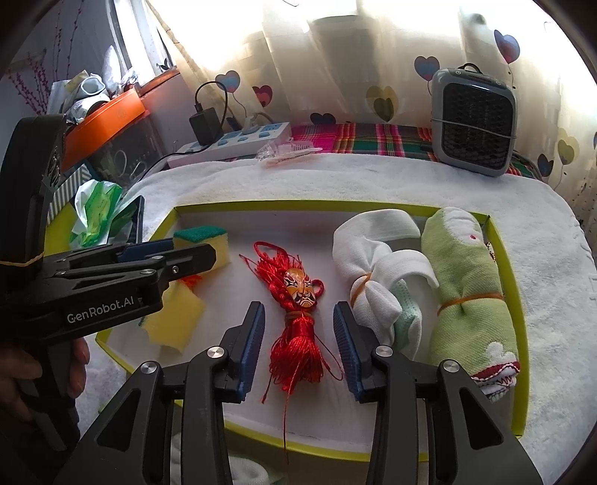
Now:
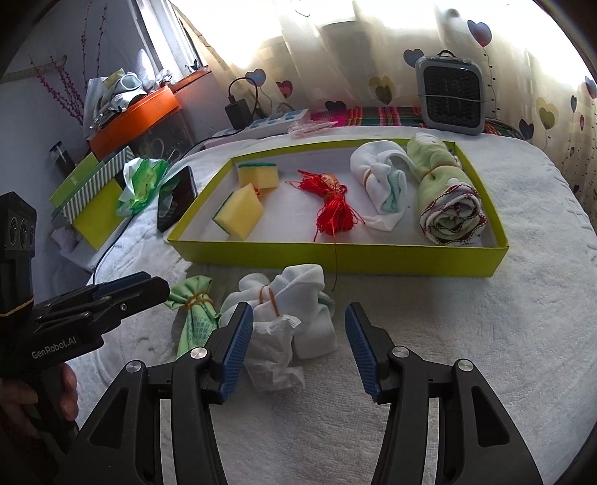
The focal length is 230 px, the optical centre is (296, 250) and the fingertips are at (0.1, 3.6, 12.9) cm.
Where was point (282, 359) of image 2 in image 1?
out of view
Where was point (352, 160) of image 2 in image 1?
[337, 242]
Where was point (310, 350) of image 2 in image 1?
out of view
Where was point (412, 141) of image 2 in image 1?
[437, 222]
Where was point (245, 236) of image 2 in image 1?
[182, 347]
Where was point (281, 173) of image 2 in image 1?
[235, 237]
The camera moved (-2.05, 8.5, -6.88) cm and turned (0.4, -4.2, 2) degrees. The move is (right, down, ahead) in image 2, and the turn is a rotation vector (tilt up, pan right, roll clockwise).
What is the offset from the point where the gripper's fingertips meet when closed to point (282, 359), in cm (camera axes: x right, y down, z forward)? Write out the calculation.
In image 1: out of view, so can't triangulate
Depth ≈ 11.2 cm
Right of the camera ≈ -0.8 cm
Down from the camera ≈ 5.8 cm
Offset = (right, down, depth) - fingertips = (-0.8, 5.8, 11.2) - (0.1, 3.6, 12.9) = (-0.9, 2.2, -1.7) cm
Between the fingers? maybe
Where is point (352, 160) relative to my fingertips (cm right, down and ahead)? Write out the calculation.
In image 1: (337, 242)
Lens distortion: too large to triangulate
Depth ≈ 20.9 cm
Right of the camera ≈ 5.5 cm
Down from the camera ≈ -8.9 cm
Offset = (right, down, depth) - fingertips = (5.5, -8.9, 20.9) - (0.1, 3.6, 12.9) = (5.4, -12.5, 8.0) cm
Between the fingers? no
